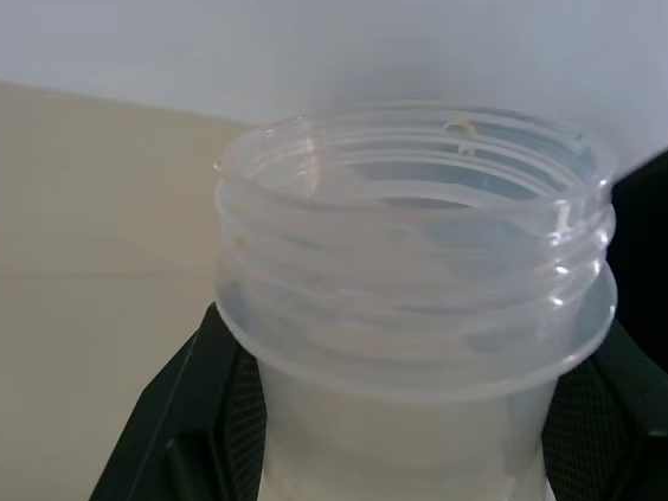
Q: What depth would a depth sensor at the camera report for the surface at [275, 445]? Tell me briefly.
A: Roughly 8 cm from the viewpoint.
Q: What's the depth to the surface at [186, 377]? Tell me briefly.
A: 6 cm.
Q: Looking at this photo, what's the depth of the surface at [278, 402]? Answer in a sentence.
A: I'd estimate 7 cm.
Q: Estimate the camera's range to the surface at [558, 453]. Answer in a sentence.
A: Its depth is about 7 cm.
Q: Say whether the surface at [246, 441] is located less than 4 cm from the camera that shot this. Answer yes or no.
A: no
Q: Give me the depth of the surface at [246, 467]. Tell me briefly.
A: About 7 cm from the camera.
